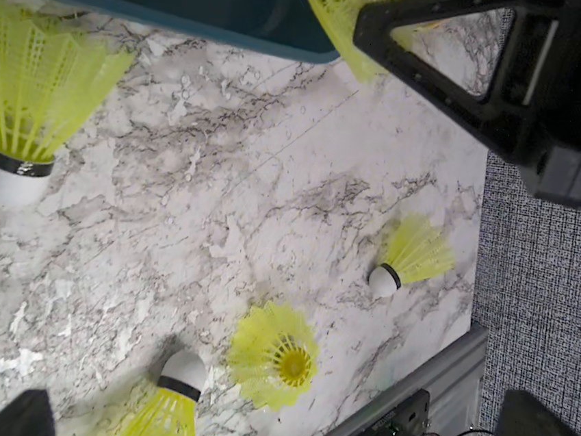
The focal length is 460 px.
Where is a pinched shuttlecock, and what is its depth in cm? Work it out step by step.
Location: (273, 347)
Endpoints: (251, 402), (295, 310)
Span in the image = √((295 − 251)² + (402 − 310)²) = 102 px
Physical span ≈ 7.0 cm
Depth = focal length × physical span ÷ span in the image = 460 × 7.0 ÷ 102 = 31.6 cm
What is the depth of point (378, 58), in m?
0.169
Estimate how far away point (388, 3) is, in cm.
16.7
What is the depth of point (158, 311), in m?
0.273
